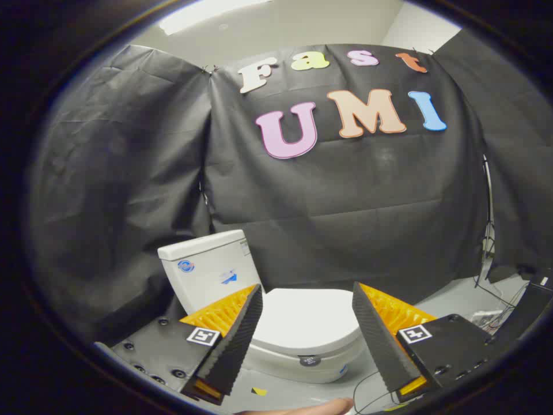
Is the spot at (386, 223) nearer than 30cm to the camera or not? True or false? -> False
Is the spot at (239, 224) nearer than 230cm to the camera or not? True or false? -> True
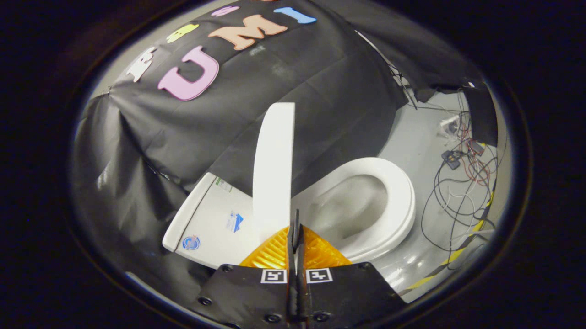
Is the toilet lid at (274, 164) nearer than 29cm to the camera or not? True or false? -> True
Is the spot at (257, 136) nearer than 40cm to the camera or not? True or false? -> False
